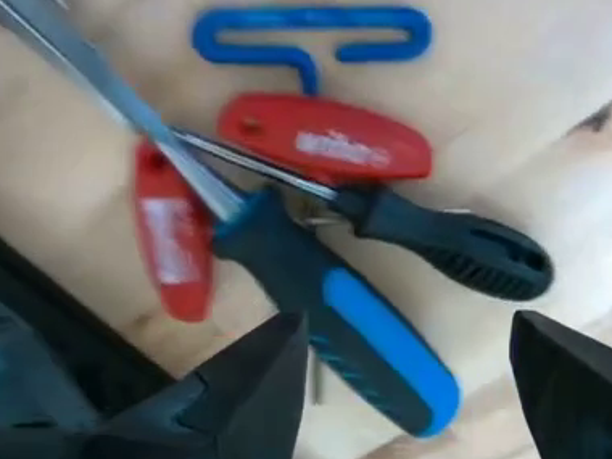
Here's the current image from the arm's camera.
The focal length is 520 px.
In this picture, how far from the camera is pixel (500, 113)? Approximately 18.8 centimetres.
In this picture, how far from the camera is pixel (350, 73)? Approximately 18.2 centimetres.
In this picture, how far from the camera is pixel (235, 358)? Approximately 8.2 centimetres.
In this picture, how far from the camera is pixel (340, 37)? Approximately 17.7 centimetres.
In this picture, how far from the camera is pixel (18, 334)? Approximately 19.8 centimetres.
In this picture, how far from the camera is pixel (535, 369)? Approximately 8.7 centimetres.
